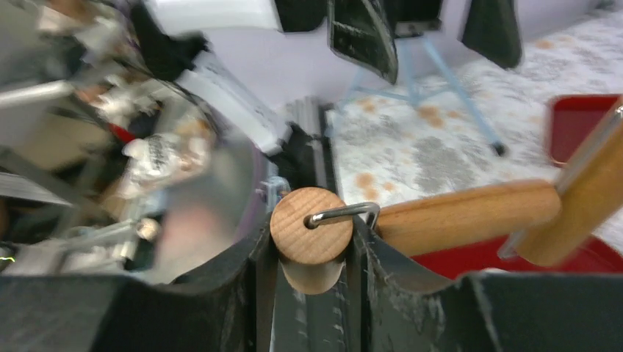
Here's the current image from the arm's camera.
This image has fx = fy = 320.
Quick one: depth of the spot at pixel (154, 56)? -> Around 44.9 cm.
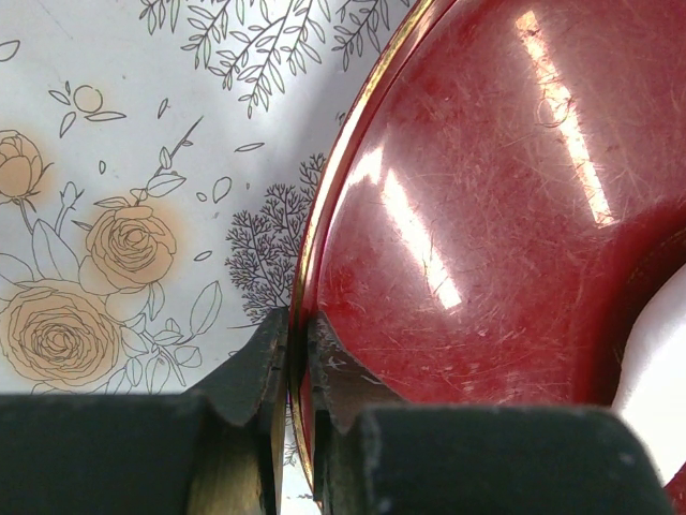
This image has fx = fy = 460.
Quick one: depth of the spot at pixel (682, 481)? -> Around 19.6 cm.
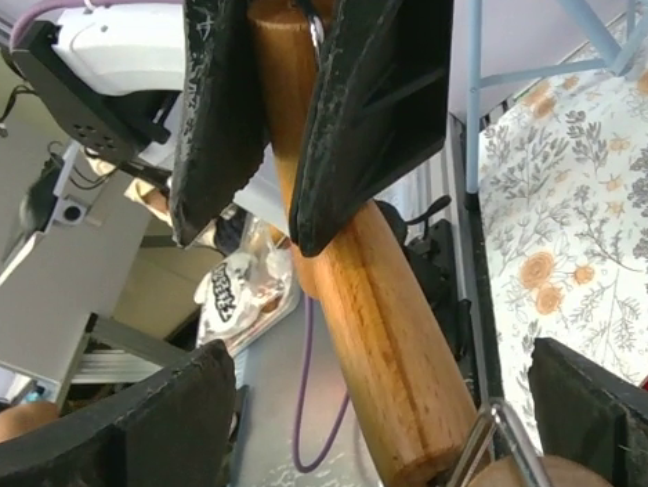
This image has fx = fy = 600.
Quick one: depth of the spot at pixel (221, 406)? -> Around 13.7 cm.
